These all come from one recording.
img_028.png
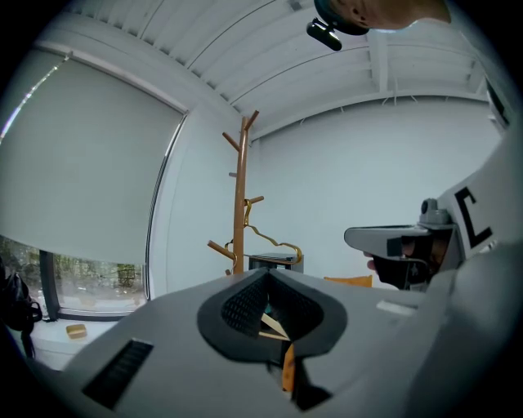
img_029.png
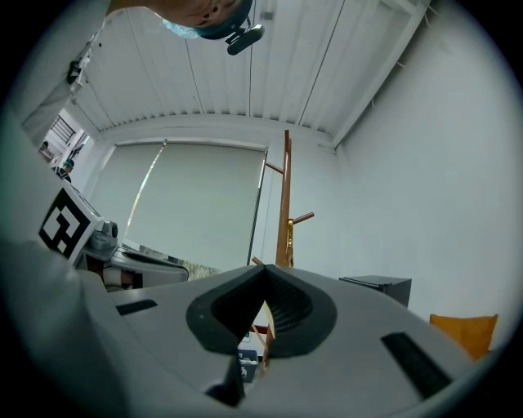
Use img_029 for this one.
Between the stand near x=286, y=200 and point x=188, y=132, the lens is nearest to the stand near x=286, y=200.
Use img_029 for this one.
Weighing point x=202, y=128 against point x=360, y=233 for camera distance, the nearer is point x=360, y=233.
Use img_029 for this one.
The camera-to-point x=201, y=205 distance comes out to 1407 mm.
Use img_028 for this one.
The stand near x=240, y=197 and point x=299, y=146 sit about 1418 mm from each other.
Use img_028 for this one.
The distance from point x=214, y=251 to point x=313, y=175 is 1298 mm.
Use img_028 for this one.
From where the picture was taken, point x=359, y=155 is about 1039 mm away.
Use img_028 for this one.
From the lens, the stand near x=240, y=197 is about 394 mm away.
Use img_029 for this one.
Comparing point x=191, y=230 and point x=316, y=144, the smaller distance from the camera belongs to point x=191, y=230.
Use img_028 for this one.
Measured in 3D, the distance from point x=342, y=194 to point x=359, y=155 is 489 mm.
